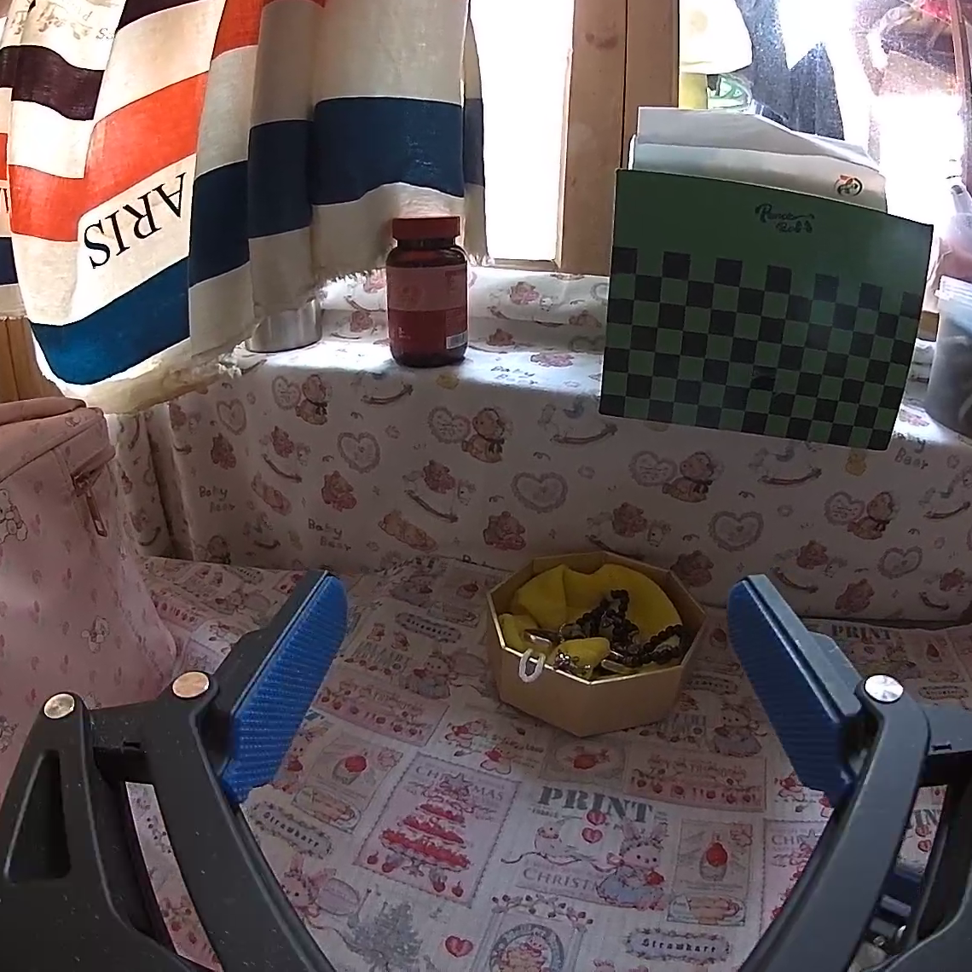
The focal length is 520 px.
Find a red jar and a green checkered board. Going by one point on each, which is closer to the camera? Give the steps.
Red jar: pixel (426, 290), depth ≈ 33.0 cm
Green checkered board: pixel (757, 341), depth ≈ 25.0 cm
Depths: 25.0 < 33.0
Closer: green checkered board
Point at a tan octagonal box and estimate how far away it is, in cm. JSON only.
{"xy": [594, 682], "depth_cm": 22.7}
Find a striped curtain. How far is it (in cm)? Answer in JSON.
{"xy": [237, 77], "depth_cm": 22.1}
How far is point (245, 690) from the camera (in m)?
0.067
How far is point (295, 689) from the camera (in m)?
0.081
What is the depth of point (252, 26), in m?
0.210
